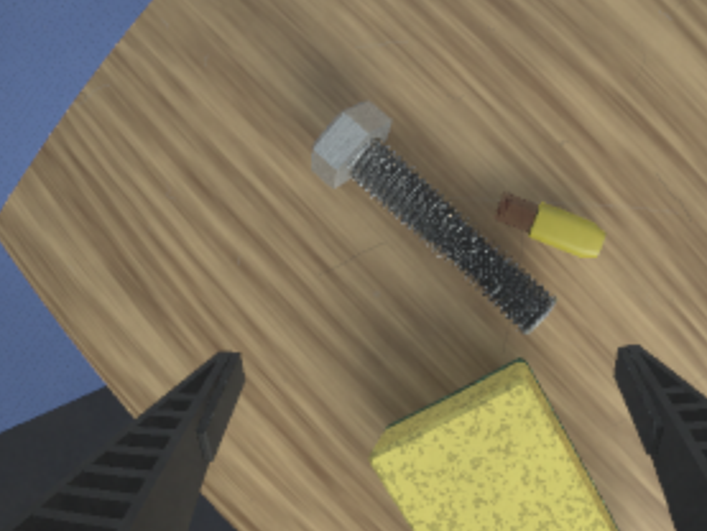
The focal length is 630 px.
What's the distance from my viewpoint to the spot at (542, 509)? 22.1cm.
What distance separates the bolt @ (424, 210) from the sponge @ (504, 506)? 11.7cm.
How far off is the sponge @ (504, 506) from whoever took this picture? 22.4cm.
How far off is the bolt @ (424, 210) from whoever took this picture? 23.4cm.
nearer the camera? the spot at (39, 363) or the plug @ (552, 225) The plug @ (552, 225).
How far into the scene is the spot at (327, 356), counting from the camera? 27.4cm.
